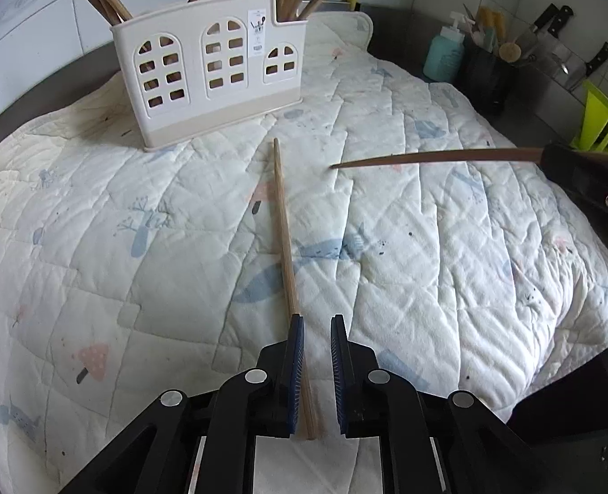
Looking at this photo, what's the depth of the wooden chopstick at pixel (286,251)?
=> 0.183 m
How far does the quilted mat at pixel (92,215) lie from the point of view of this shot?
=> 0.194 m
Answer this for the image: the surface at (444,413) closer to the camera than the surface at (201,105)? Reply YES or NO.
=> YES
The surface at (444,413) and the quilted mat at pixel (92,215): distance?
=> 0.279 m
Which sits closer to the camera, the surface at (473,181) or the surface at (157,355), in this frame?
=> the surface at (157,355)
The surface at (201,105) to the wooden chopstick at pixel (286,251), how far?
=> 0.179 m
For the surface at (323,422) and the surface at (426,406), how much farther from the camera is the first?
=> 0.062 m
What's the range from the camera to the surface at (343,257)?
=> 0.185 m
